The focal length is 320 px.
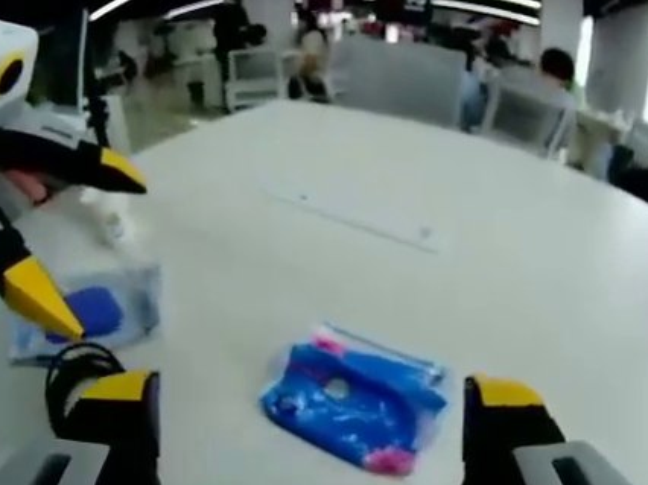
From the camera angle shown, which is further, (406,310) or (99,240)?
(99,240)

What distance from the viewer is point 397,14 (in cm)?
260.2

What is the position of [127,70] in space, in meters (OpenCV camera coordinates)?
(-3.110, -2.750, 3.899)

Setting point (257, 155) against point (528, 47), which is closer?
point (257, 155)

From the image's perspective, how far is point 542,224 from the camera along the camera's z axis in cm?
46.5

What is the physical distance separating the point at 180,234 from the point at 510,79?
159.8 cm

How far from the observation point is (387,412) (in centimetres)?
22.0

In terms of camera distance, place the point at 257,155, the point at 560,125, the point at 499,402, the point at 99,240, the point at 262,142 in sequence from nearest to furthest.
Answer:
1. the point at 499,402
2. the point at 99,240
3. the point at 257,155
4. the point at 262,142
5. the point at 560,125

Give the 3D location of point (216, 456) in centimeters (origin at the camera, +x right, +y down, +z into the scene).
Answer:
(-7.9, 16.5, 19.7)

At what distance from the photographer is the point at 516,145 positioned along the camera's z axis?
147.0cm

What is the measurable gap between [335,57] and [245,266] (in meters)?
2.825

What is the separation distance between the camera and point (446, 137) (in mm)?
796

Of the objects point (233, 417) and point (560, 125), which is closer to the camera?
point (233, 417)

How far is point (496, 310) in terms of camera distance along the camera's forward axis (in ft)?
1.052

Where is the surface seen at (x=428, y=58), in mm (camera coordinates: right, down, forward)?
(398, -682, 1020)

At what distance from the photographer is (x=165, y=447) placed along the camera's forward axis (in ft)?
0.639

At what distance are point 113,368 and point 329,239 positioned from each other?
0.300 meters

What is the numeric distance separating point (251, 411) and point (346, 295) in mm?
158

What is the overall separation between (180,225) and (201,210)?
47mm

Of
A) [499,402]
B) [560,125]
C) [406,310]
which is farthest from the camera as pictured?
[560,125]

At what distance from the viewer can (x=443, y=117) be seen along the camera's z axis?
3.521 feet

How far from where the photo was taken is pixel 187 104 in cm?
401.3

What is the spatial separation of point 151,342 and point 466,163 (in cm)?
67.8
